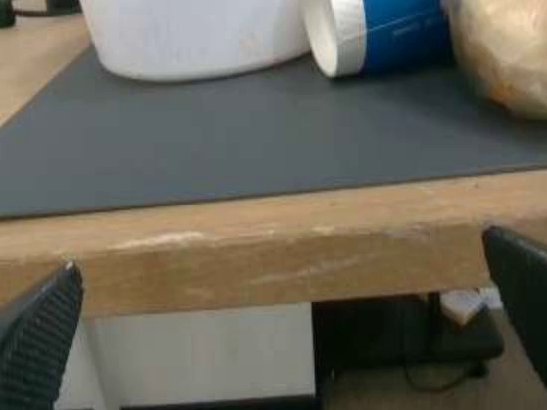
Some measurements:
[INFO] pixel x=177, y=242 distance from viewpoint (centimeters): 16.9
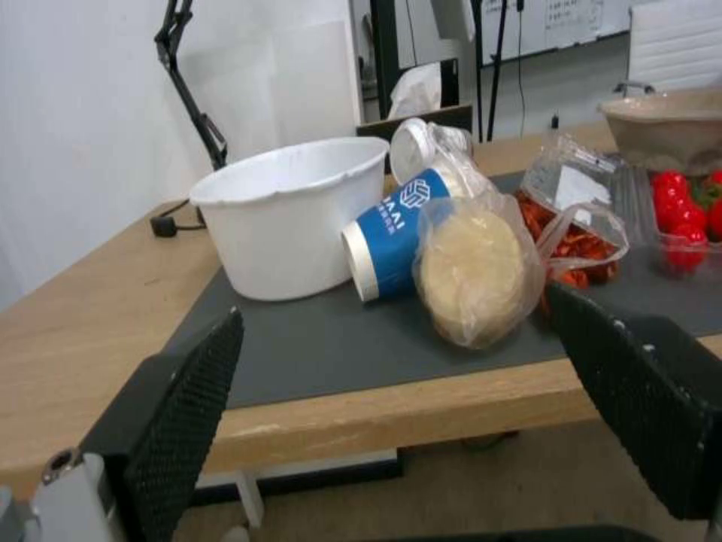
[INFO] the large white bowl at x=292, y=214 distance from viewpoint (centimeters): 33.7
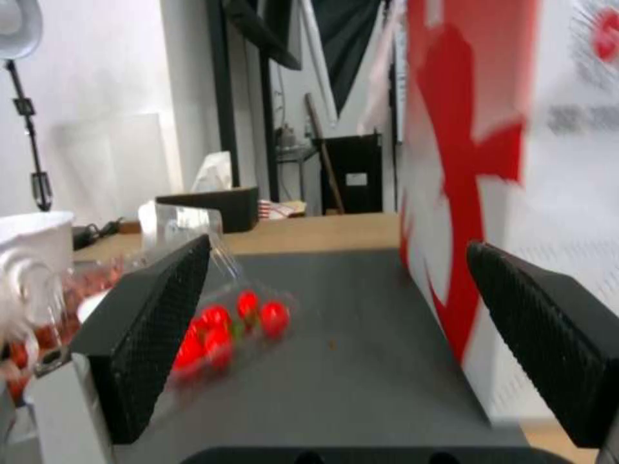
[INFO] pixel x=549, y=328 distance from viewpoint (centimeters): 7.9
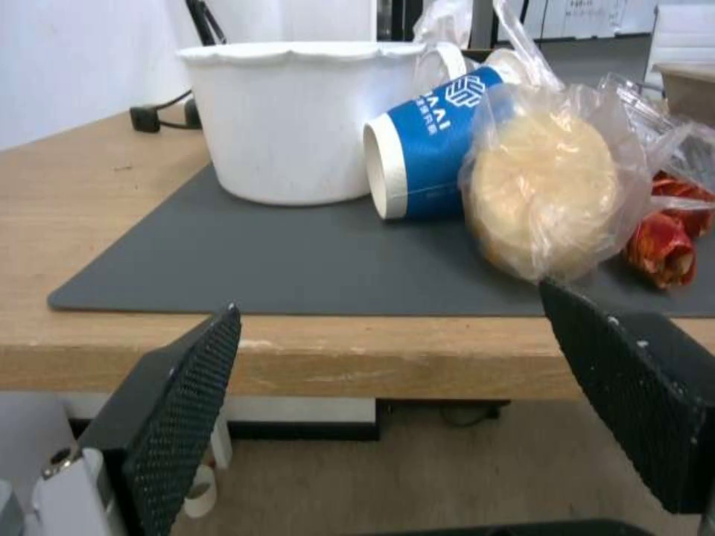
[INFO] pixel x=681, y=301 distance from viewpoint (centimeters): 19.7
